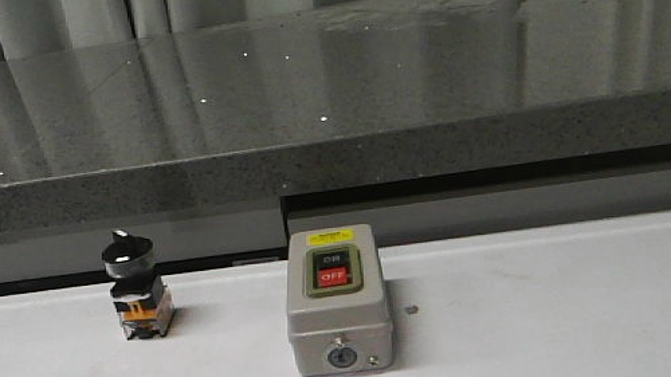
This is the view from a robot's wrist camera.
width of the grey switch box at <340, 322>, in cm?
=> About 5.6 centimetres
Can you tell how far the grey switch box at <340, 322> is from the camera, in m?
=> About 0.369 metres
